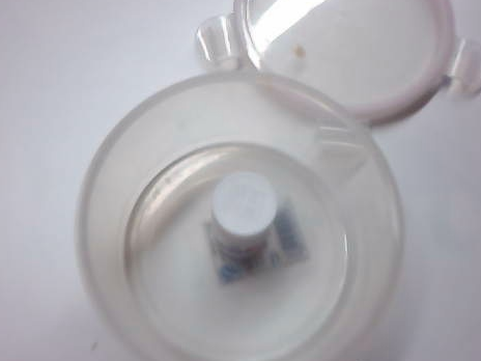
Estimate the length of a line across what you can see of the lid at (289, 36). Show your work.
True size ~ 18.5 cm
Edges: (197, 36), (456, 36)
Size in the image = 456 - 197 = 259 px
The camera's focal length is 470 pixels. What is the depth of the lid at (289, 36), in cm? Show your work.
Distance from the camera = focal length * true size / size in the image = 470 * 18.5 / 259 = 33.6 cm
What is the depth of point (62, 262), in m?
0.281
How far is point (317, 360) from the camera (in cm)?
27.5
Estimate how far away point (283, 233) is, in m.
0.294
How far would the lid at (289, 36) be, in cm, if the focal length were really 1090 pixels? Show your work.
Distance from the camera = focal length * true size / size in the image = 1090 * 18.5 / 259 = 77.9 cm
